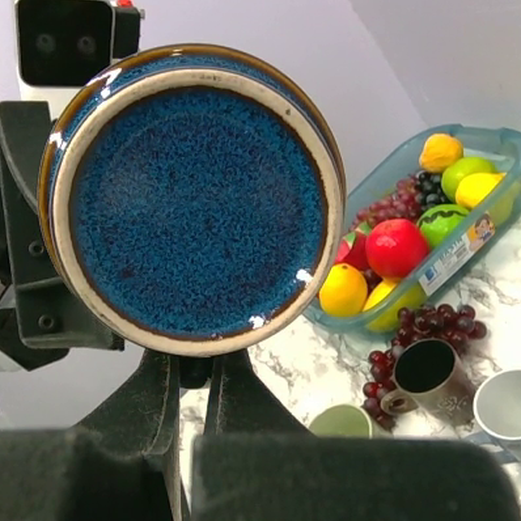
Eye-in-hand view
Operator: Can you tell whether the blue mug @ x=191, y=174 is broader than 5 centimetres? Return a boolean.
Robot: true
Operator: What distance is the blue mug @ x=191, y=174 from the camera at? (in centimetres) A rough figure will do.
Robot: 10 centimetres
